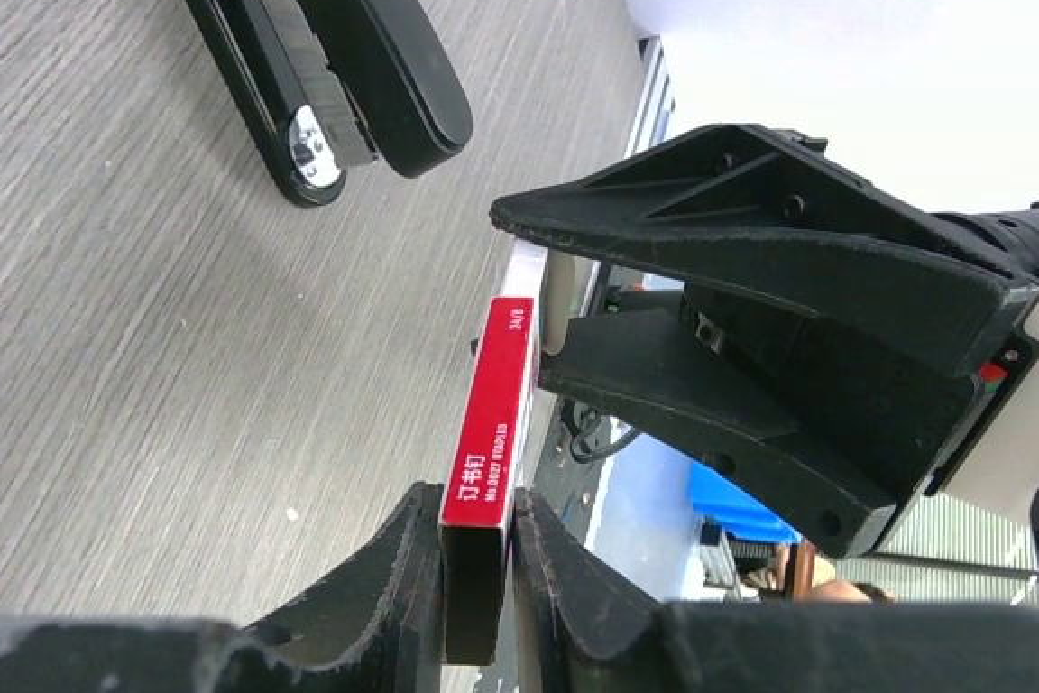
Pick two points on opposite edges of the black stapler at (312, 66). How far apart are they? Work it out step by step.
True span ≈ 7.0 cm
Edge pixels: (236, 104), (424, 12)
Span in pixels = √((424 - 236)² + (104 - 12)²) = 209 px
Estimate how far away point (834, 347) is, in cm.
19.3
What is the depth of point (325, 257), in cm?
27.7
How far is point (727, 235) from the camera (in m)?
0.173
